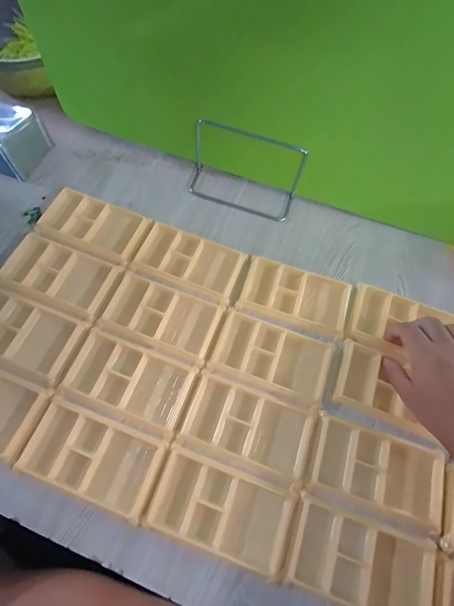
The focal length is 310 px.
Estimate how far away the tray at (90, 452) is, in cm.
32.1
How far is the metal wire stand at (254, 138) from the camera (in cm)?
42.7
